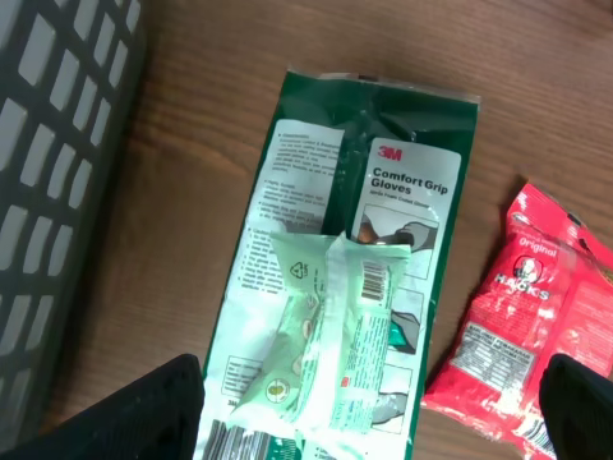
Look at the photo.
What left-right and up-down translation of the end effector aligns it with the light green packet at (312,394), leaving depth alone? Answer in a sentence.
In the plane normal to the approach direction, the tool must move to align with the light green packet at (312,394) by 2.9 centimeters left and 9.9 centimeters down.

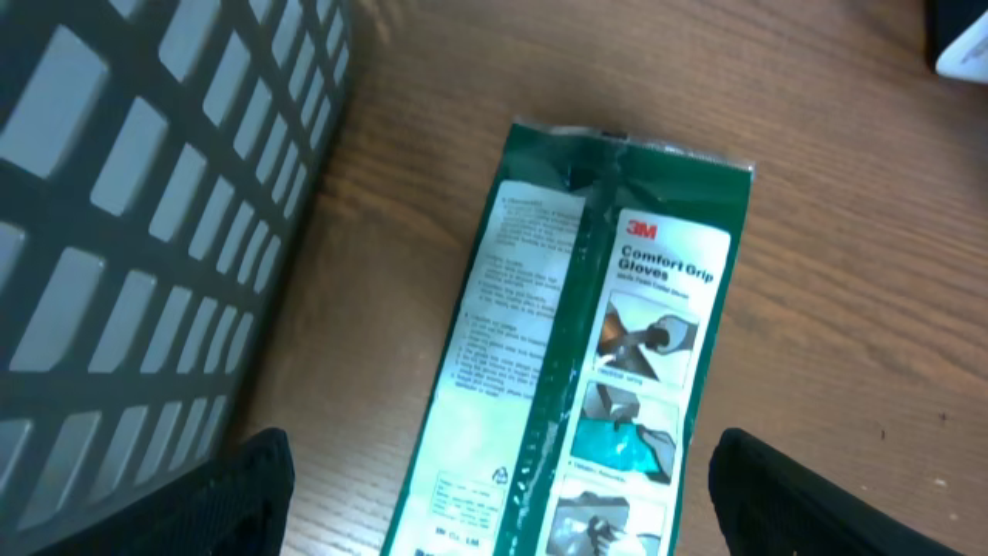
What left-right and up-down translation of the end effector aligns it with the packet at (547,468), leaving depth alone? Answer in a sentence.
In the plane normal to the approach direction, the tool must move to align with the packet at (547,468) by 2.5 centimeters right and 11.9 centimeters down.

